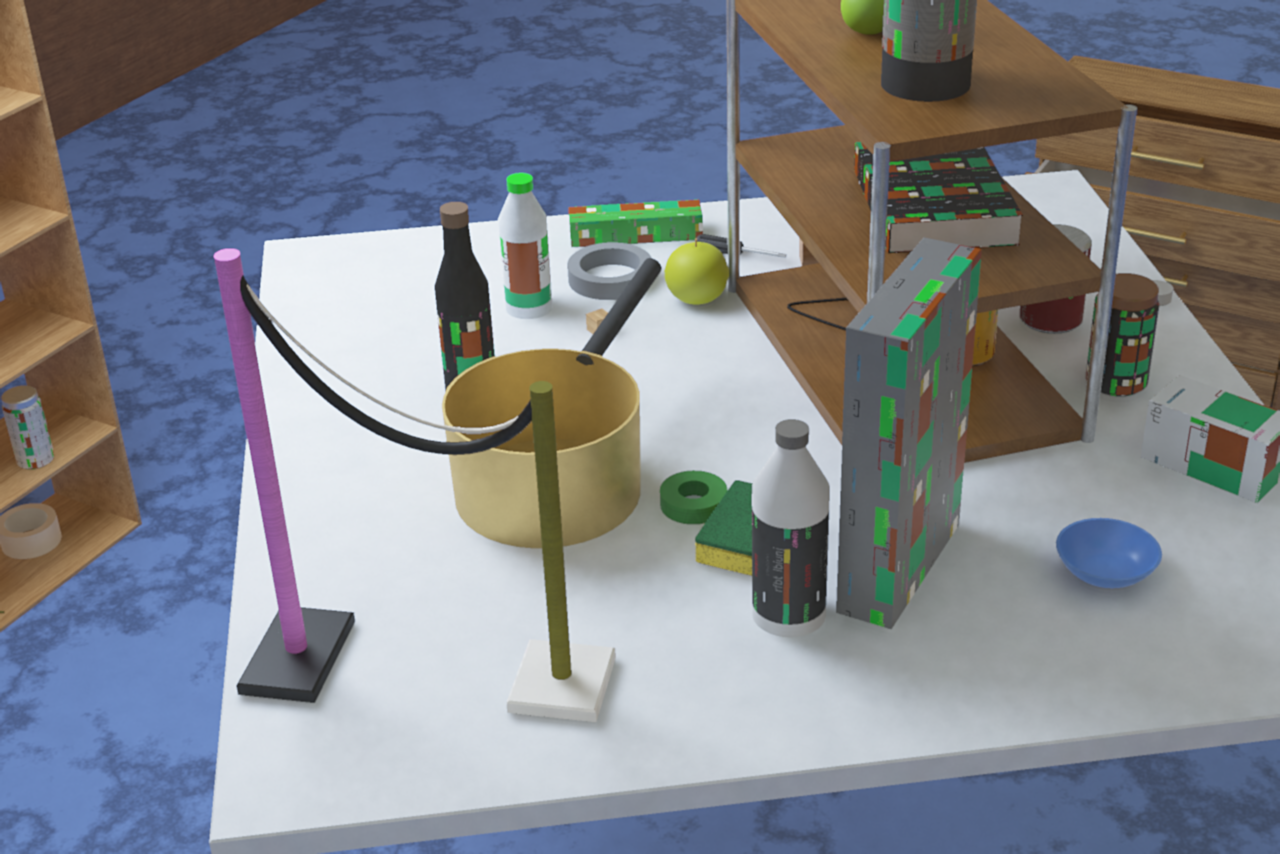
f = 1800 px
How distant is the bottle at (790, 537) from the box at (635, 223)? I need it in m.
0.81
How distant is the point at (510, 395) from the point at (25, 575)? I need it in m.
1.65
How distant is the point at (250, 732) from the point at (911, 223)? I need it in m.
0.83
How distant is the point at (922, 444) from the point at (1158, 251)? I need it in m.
1.86
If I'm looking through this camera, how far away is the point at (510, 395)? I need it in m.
1.91
